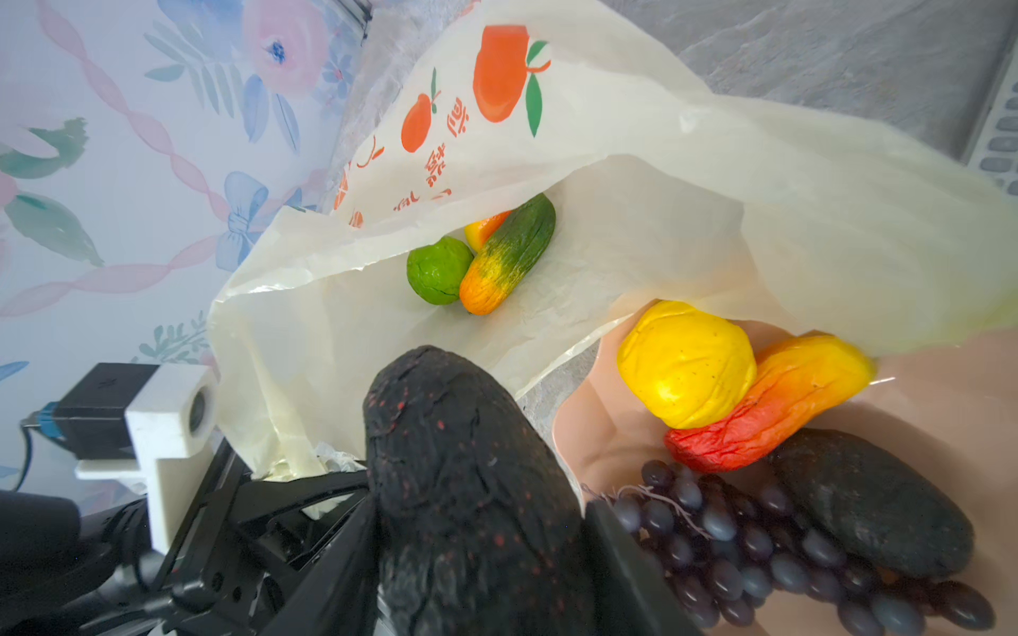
Sorting objects by depth in ascending order, with depth measured from the camera, which comes last, the yellow fruit located at (x=687, y=365) or the bright green round fruit located at (x=436, y=263)?
Answer: the bright green round fruit
To make space for a caption beside the long orange-green fruit located at (x=514, y=248), away from the yellow fruit located at (x=687, y=365), should the image be padded on the right or left edge?
Answer: left
By the rule that equal-sized things look smaller with distance, which of two equal-sized objects at these positions would seem largest, the long orange-green fruit located at (x=514, y=248) or the yellow fruit located at (x=687, y=365)?
Answer: the yellow fruit
Looking at a see-through print of this image from behind, is the long orange-green fruit located at (x=514, y=248) to the left or right of the yellow fruit located at (x=687, y=365)?
Answer: right
